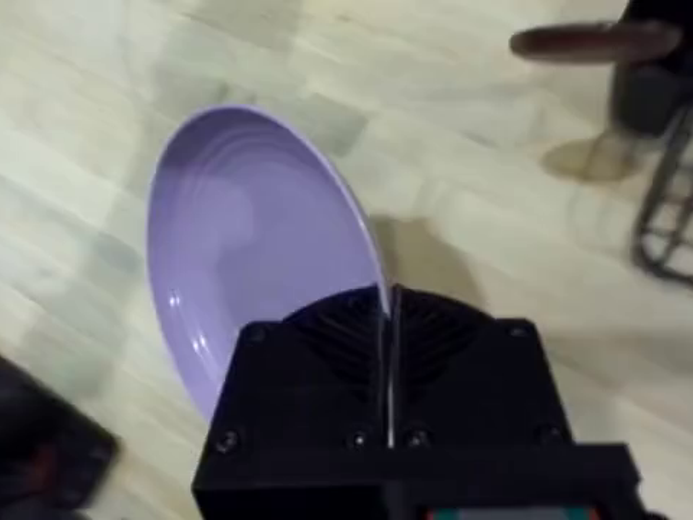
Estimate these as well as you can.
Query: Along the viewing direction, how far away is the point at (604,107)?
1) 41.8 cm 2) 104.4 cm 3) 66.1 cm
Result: 1
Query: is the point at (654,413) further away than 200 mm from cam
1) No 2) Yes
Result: 2
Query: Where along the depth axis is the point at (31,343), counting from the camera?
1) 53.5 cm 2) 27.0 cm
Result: 1
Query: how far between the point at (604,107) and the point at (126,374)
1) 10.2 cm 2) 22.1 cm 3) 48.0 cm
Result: 3
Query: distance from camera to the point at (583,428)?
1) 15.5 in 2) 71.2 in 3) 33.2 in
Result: 1
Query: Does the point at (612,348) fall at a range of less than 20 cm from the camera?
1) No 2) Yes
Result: 1
